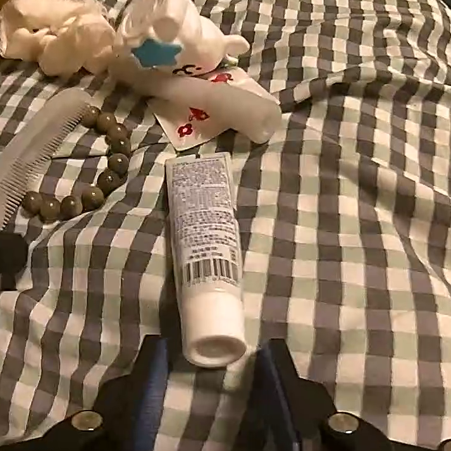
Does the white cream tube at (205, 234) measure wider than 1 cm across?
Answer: yes
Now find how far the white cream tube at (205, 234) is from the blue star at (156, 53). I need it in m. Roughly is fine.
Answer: That's roughly 0.11 m.
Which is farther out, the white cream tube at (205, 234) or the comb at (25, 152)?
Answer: Probably the comb.
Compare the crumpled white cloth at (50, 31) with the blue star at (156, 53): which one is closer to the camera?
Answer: Going with the blue star.
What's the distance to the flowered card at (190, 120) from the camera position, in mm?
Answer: The flowered card at (190, 120) sits about 212 mm away.
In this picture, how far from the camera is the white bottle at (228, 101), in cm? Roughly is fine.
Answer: The white bottle at (228, 101) sits about 20 cm away.
